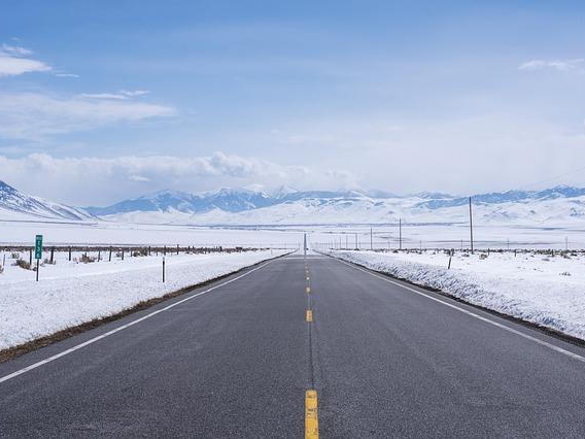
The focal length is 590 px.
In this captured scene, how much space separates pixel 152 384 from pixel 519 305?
10551 mm

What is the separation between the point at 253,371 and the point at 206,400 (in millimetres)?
1489

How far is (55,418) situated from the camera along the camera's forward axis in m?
5.98

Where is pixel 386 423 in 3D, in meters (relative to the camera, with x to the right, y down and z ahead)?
(0.91, 1.96, 5.70)

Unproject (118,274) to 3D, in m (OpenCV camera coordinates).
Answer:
(-7.24, 2.30, 24.97)

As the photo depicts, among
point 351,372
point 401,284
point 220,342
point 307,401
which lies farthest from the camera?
point 401,284

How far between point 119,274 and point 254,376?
1854cm

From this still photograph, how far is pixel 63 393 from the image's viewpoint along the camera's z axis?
699 cm

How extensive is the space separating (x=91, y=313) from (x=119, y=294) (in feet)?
12.4

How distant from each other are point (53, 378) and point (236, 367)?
2.38 metres

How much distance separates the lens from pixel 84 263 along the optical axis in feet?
140

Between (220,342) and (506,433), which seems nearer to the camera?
(506,433)

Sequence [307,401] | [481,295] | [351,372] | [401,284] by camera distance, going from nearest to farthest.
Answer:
[307,401] < [351,372] < [481,295] < [401,284]

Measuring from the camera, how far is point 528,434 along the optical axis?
5370 mm

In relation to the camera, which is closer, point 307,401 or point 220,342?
point 307,401

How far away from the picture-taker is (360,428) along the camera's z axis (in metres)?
5.54

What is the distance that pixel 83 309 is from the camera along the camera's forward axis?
48.4 feet

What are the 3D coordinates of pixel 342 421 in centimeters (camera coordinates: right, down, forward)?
(48, 196, 573)

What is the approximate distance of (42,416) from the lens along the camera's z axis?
605cm

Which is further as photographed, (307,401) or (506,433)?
(307,401)

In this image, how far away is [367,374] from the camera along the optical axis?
305 inches

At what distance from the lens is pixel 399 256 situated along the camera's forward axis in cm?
6298

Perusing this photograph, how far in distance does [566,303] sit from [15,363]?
472 inches
